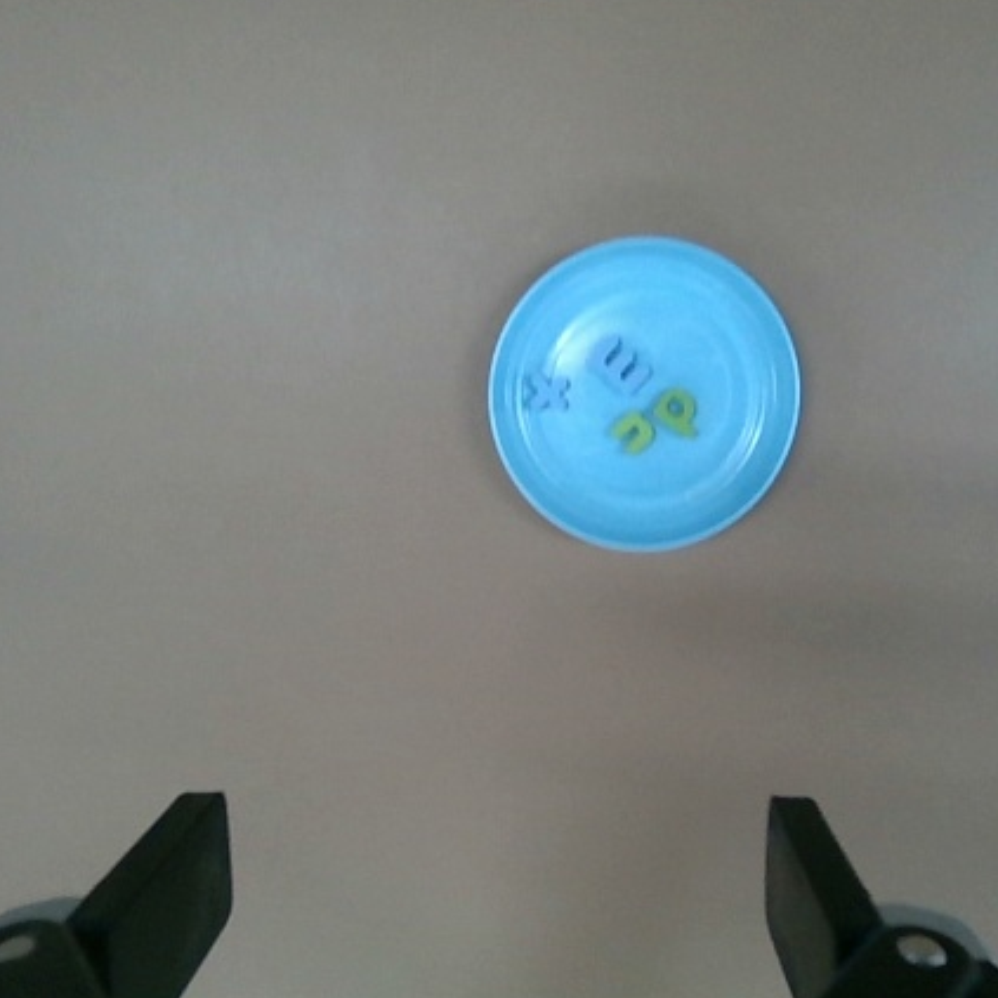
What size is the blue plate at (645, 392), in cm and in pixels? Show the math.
Actual span ≈ 20.0 cm
Opposite edges: (645, 239), (645, 550)
Apparent span = 550 − 239 = 311 px
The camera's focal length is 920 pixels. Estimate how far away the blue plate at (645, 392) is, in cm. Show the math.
Depth = focal length × actual span / apparent span = 920 × 20.0 / 311 = 59.2 cm
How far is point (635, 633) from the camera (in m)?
0.638
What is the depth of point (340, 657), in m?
0.646
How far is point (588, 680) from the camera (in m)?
0.644
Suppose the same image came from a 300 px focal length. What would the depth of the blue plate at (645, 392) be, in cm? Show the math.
Depth = focal length × actual span / apparent span = 300 × 20.0 / 311 = 19.3 cm
